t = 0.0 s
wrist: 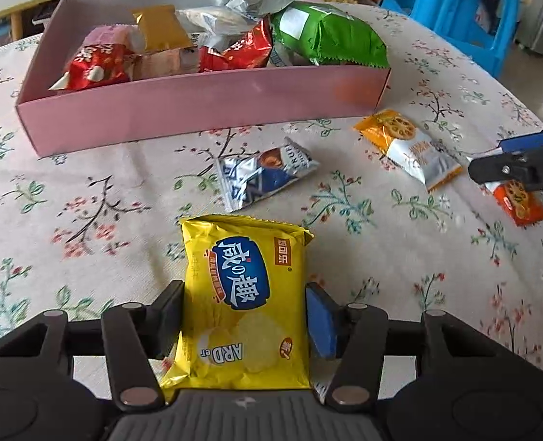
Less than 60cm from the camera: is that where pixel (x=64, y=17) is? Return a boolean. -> True
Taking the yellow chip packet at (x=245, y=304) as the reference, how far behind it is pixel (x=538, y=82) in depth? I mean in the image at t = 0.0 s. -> Approximately 113.2cm
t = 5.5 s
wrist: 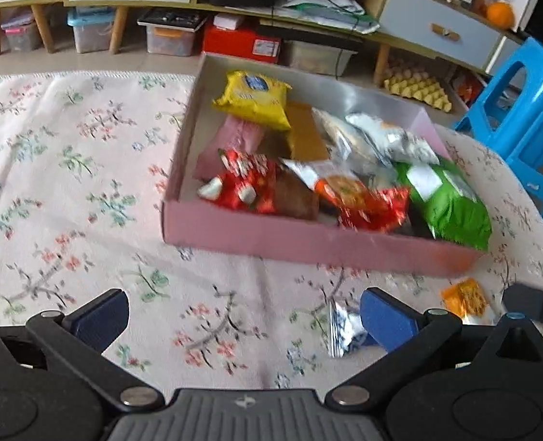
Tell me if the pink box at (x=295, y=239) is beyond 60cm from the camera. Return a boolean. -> False
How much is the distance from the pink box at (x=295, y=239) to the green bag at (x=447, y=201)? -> Approximately 11.8cm
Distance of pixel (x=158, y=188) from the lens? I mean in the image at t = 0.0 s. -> Approximately 19.7cm
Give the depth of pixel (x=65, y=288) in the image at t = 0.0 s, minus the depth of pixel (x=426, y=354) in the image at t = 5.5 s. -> 8.2cm
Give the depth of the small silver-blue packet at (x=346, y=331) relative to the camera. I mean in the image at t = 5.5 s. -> Approximately 22.2cm
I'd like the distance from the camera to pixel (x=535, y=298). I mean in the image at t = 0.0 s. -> Approximately 18.1cm
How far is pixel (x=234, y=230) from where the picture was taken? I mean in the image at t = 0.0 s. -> Approximately 15.6cm
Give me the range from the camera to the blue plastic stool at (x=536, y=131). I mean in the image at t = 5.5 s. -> Approximately 75.6cm
